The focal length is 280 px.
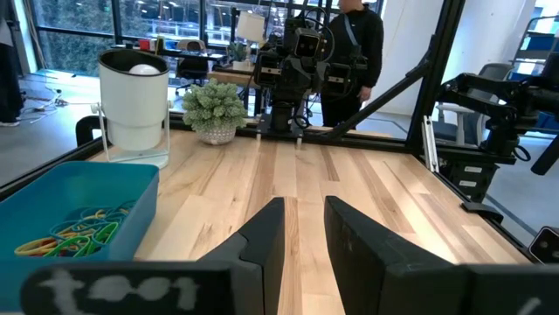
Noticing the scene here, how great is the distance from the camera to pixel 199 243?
35.2cm

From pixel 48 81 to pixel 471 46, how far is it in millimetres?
5668

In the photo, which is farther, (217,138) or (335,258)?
(217,138)

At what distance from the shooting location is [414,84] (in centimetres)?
76.7

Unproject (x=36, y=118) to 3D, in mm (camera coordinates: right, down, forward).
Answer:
(-2775, -473, 3167)

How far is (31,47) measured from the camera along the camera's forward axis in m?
3.79

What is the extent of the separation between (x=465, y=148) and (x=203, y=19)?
3.63 metres

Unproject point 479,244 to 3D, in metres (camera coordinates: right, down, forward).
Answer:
(0.290, 0.123, 0.409)

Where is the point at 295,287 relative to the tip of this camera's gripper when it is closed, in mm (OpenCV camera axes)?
(5, 118, 195)

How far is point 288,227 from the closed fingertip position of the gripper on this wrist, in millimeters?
304

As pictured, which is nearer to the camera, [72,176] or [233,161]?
[72,176]

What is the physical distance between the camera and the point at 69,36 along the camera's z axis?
3.79 m

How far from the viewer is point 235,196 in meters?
0.47

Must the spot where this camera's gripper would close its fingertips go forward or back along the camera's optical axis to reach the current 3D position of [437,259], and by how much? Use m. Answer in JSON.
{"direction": "back", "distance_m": 0.047}

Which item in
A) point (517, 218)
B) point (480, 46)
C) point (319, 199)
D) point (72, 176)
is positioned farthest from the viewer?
point (480, 46)

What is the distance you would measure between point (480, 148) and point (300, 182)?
0.61 meters

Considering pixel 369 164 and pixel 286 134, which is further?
pixel 286 134

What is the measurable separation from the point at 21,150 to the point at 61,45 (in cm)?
219.0

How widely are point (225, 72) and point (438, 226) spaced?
6.336 feet

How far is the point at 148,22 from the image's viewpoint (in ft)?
11.91

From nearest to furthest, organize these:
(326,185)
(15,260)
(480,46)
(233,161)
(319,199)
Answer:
(15,260), (319,199), (326,185), (233,161), (480,46)

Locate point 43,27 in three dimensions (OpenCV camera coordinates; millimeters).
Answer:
(-3204, -1785, 3769)

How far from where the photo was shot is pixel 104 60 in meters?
0.45

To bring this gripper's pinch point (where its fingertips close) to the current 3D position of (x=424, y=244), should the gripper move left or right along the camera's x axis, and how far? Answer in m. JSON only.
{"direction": "right", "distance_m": 0.192}

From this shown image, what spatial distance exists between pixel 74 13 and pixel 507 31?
18.157 feet

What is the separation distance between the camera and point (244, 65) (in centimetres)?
223.3

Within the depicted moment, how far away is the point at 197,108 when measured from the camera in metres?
0.61
